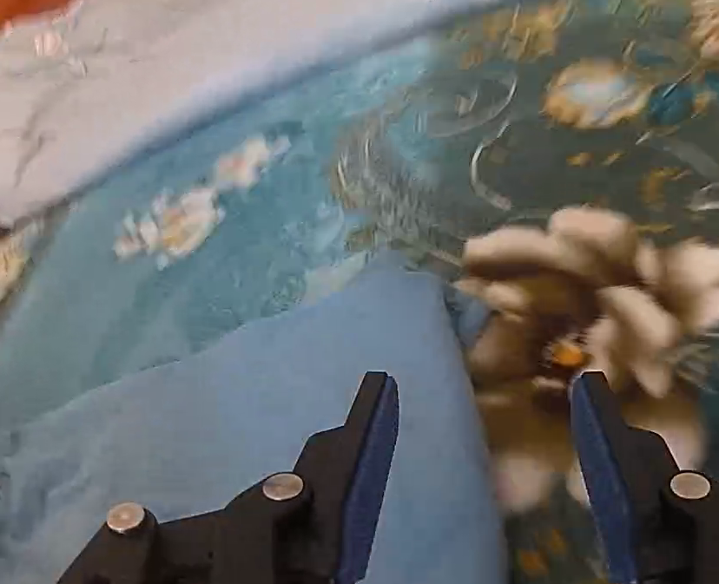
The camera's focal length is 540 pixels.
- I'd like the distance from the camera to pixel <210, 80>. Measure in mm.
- about 548mm
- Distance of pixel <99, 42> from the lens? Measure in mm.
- about 882mm
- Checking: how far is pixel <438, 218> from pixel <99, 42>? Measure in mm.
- about 935mm
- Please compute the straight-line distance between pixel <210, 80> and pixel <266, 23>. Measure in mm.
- about 90mm
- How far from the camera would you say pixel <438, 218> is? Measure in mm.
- about 285mm
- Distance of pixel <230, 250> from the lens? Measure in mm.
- about 372mm
